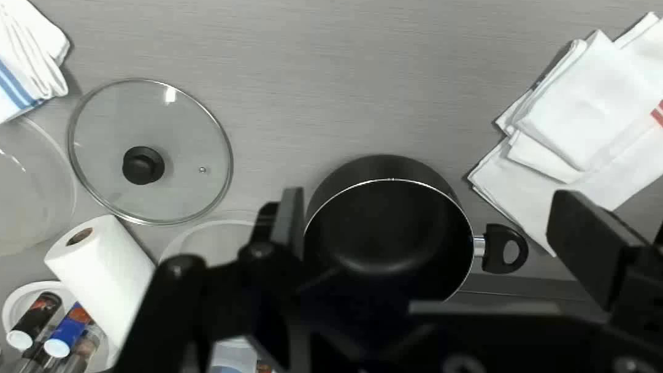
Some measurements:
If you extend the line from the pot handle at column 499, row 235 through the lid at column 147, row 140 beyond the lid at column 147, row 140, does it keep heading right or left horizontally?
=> Left.
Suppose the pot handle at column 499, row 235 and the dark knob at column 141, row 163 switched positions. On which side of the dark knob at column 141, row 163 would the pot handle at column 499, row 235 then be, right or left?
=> Left.
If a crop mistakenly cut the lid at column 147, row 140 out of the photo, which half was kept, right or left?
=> Right.
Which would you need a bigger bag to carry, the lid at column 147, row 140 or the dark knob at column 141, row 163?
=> The lid.
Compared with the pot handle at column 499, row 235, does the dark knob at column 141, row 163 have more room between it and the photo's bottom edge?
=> Yes.
